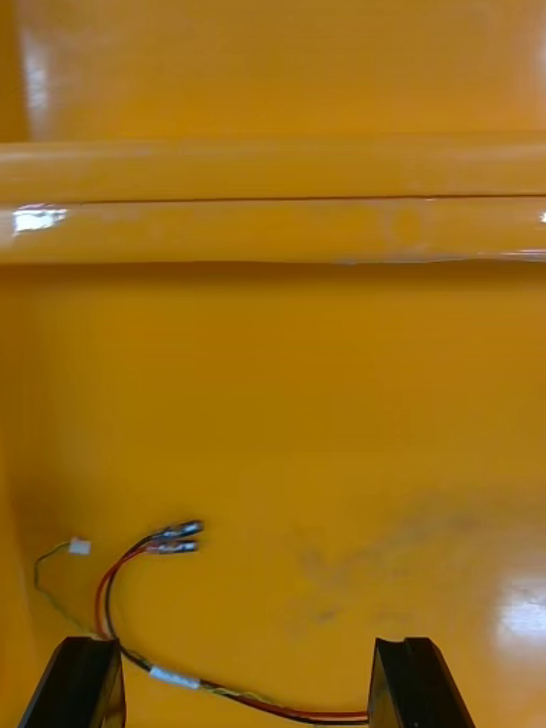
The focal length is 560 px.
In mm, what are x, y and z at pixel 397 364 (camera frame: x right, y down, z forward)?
(49, 0, 223)

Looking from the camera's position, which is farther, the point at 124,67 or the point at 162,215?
the point at 124,67

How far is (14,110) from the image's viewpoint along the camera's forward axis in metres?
0.20

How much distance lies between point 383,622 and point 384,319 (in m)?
0.14

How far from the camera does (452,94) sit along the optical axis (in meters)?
0.20

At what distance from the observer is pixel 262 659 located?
0.26m

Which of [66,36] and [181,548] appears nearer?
[66,36]

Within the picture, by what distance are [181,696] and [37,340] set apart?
182mm

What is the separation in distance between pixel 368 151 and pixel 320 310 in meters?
0.08

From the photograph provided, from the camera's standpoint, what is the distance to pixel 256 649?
0.837 ft

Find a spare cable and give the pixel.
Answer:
[174,677]

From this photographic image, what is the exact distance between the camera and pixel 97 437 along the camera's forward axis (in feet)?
0.76

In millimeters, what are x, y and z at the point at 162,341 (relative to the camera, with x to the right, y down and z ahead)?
(-44, -9, 222)

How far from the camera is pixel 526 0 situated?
0.630 feet

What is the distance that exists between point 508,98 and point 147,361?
162 mm

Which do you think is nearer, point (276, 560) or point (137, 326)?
point (137, 326)

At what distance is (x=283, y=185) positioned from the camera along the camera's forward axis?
14.5cm

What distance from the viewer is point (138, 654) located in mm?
256
